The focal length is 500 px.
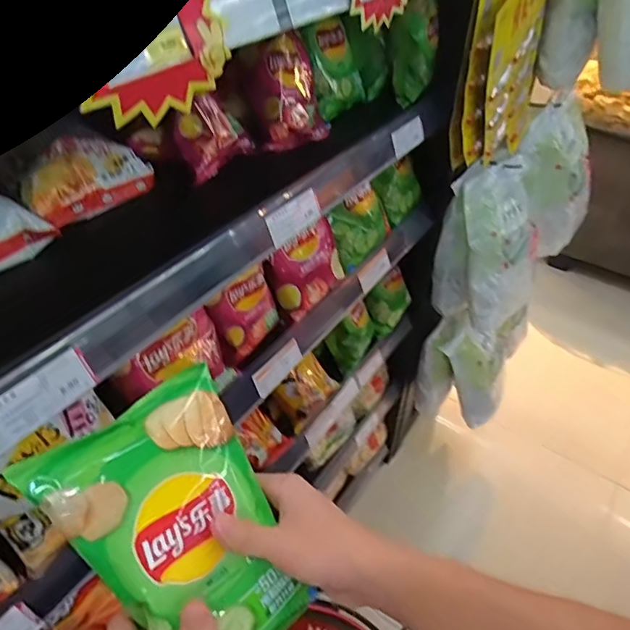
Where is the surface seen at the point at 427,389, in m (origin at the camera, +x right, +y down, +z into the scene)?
(0.302, 0.199, 1.335)

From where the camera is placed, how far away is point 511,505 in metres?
1.537

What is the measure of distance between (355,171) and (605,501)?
136.3 centimetres

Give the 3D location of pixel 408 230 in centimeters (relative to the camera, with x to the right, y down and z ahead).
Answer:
(19.6, -17.7, 104.6)

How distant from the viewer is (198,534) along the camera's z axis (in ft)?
1.033

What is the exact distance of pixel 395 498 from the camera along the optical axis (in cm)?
162.7

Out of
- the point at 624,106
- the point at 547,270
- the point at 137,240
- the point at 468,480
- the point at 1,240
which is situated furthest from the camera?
the point at 547,270

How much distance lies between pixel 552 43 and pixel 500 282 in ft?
1.533

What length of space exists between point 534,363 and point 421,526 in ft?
2.607

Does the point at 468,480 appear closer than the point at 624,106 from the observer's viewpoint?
Yes

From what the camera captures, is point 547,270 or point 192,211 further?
point 547,270

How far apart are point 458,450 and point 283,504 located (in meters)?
1.305

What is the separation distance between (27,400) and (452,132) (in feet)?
2.382

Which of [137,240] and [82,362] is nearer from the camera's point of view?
[82,362]

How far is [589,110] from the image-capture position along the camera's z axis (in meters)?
1.799

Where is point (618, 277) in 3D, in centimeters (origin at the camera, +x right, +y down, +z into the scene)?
(133.7, -16.4, 218.8)

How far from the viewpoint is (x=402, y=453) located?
1.591 m

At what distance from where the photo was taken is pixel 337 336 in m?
1.010

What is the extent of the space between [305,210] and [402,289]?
0.565 meters

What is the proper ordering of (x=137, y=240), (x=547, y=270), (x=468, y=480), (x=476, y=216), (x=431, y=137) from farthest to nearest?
(x=547, y=270) → (x=468, y=480) → (x=476, y=216) → (x=431, y=137) → (x=137, y=240)

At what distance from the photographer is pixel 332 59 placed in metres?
0.736

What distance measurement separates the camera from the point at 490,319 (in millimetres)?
1078

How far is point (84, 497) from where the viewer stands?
297 mm
